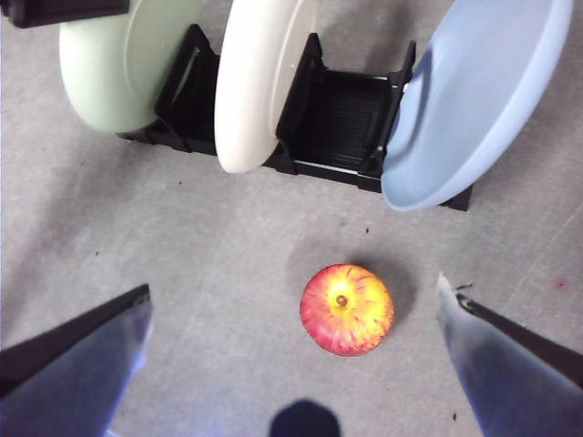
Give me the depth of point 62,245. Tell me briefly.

Point 62,245 appears at a camera distance of 479 millimeters.

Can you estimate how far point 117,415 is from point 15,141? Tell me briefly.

Point 15,141 and point 117,415 sit about 634 millimeters from each other.

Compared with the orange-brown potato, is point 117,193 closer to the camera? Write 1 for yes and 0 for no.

The camera can't see the orange-brown potato from here.

